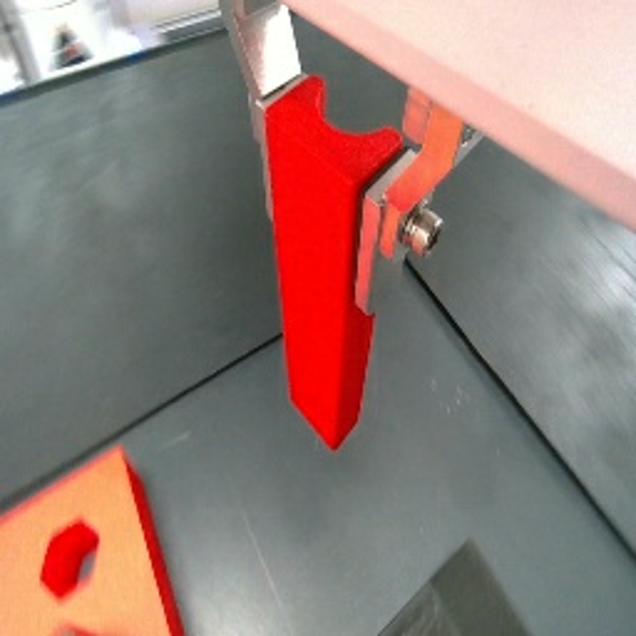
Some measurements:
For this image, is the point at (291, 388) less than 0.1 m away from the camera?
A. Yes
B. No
B. No
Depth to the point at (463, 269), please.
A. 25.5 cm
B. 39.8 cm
B. 39.8 cm
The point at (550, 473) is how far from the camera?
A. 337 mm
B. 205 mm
A. 337 mm
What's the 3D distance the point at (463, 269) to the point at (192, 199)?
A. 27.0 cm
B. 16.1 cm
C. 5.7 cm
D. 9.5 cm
A. 27.0 cm
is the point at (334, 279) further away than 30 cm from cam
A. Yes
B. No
B. No
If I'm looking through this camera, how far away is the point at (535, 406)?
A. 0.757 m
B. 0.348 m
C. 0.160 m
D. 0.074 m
B. 0.348 m
